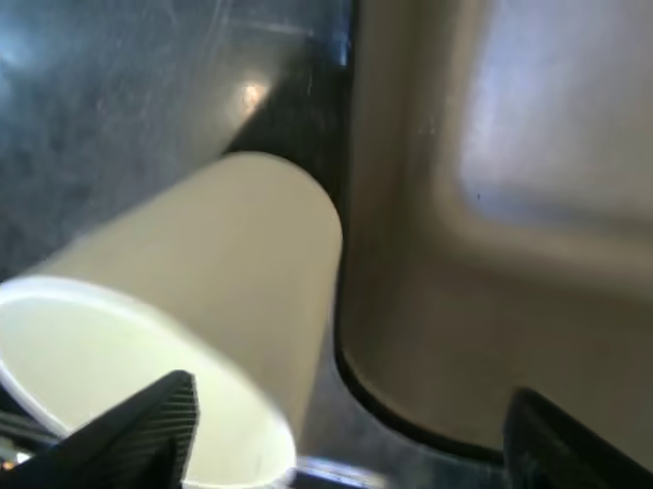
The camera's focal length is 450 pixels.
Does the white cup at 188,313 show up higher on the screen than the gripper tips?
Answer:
yes
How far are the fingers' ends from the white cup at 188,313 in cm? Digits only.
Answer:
4.0
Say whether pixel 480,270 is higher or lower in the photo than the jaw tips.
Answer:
higher
